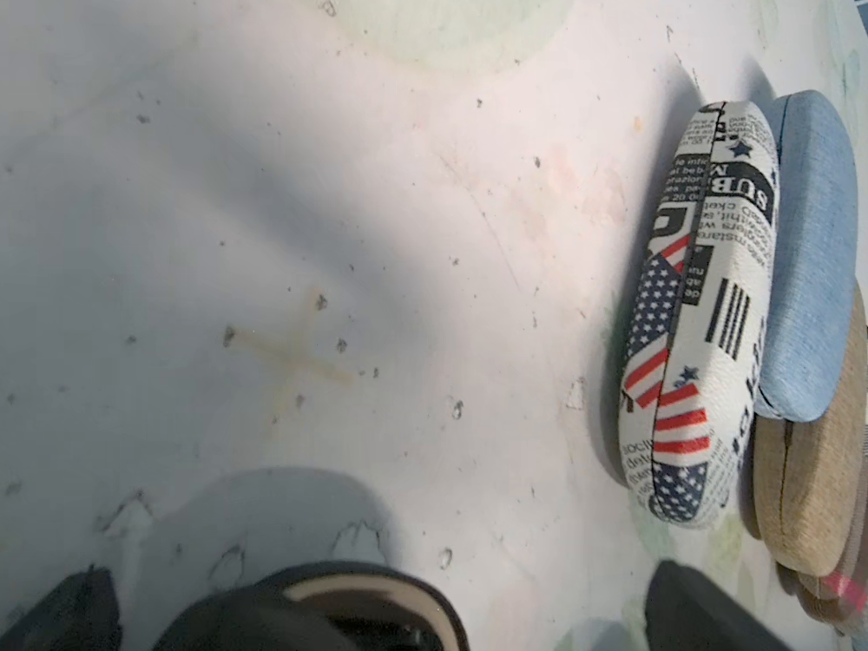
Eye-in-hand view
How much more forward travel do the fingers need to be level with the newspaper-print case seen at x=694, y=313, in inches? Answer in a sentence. The approach-axis offset between the TCP and the newspaper-print case seen at x=694, y=313 is 4.0 inches.
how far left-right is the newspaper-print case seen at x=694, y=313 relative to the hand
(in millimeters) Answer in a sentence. Relative to the jaws, the side-to-side position of the newspaper-print case seen at x=694, y=313 is 105 millimeters right.
